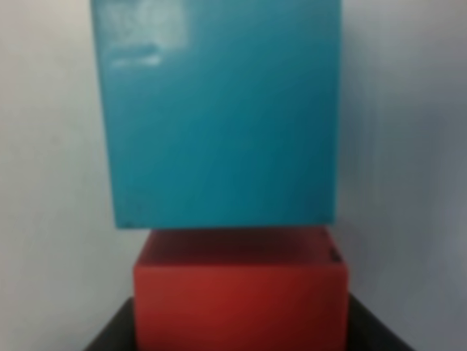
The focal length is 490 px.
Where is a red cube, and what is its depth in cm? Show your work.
Pixel: (241, 308)
Edge pixels: (135, 308), (346, 308)
Size in pixels = 346 - 135 = 211 px
Actual size ≈ 4.1 cm
Depth = focal length × actual size / size in pixels = 490 × 4.1 / 211 = 9.5 cm
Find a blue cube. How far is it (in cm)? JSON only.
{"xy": [219, 88], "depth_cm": 7.8}
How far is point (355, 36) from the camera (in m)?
0.12
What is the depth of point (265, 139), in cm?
7.9
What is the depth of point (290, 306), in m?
0.10
